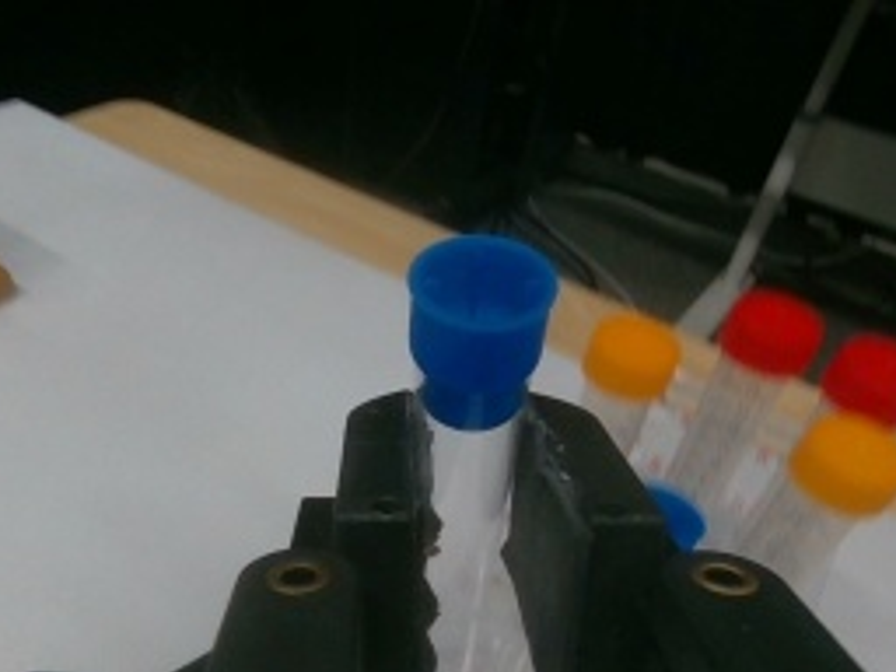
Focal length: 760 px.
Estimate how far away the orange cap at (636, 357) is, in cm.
16.6
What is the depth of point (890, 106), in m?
1.55
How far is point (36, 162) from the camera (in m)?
0.47
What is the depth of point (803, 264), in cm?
173.7
